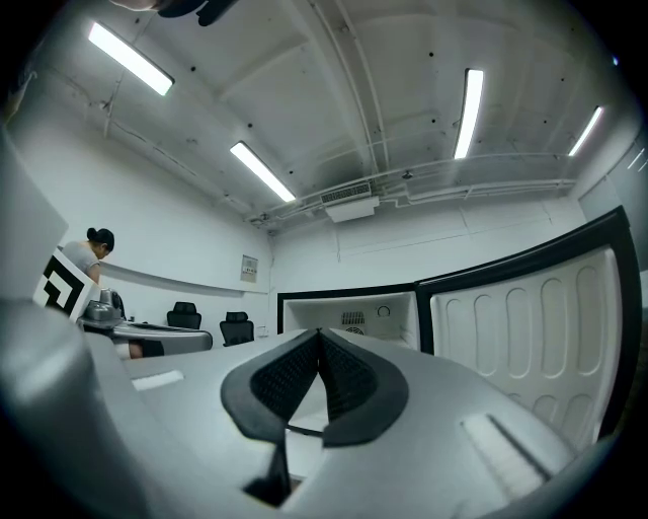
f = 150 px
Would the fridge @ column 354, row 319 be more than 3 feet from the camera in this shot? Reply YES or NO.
NO.
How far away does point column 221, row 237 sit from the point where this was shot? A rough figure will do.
9 feet.
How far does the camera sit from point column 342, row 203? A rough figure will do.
9 feet.
